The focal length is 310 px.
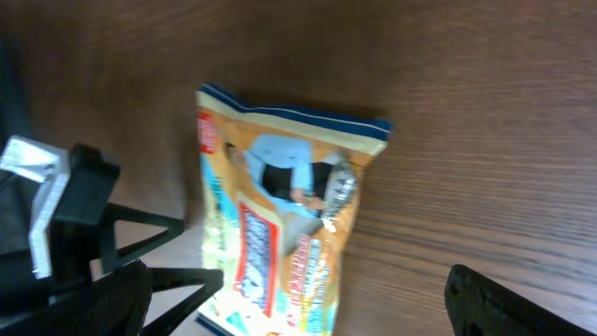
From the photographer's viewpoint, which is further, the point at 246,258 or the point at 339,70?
the point at 246,258

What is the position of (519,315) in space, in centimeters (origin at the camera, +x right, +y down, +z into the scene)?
(4.7, 3.1, 6.5)

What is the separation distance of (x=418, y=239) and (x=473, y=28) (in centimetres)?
11.8

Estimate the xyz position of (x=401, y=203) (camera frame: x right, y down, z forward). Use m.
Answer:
(0.062, 0.022, 0.185)

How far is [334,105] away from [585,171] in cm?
12.7

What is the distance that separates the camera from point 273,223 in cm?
19.5

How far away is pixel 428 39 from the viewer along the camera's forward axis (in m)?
0.157

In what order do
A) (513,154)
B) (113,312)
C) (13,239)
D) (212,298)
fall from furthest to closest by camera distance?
1. (13,239)
2. (212,298)
3. (513,154)
4. (113,312)

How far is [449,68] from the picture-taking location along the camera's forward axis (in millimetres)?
156

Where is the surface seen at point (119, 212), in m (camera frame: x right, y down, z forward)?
(-0.152, 0.038, 0.260)

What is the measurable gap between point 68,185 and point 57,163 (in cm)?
1.5

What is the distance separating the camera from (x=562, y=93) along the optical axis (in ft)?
0.445

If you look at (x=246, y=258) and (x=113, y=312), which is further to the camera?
(x=246, y=258)

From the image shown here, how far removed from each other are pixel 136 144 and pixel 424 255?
285mm

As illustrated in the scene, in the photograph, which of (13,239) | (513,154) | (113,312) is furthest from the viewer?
(13,239)

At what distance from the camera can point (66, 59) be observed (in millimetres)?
346

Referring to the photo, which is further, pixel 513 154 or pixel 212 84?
pixel 212 84

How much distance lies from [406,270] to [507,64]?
128 millimetres

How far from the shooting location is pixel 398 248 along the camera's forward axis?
0.194 metres

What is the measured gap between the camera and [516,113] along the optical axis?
0.146 metres

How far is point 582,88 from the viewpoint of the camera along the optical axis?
132 millimetres

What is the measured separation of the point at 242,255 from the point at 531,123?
7.68 inches

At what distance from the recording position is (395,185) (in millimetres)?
185
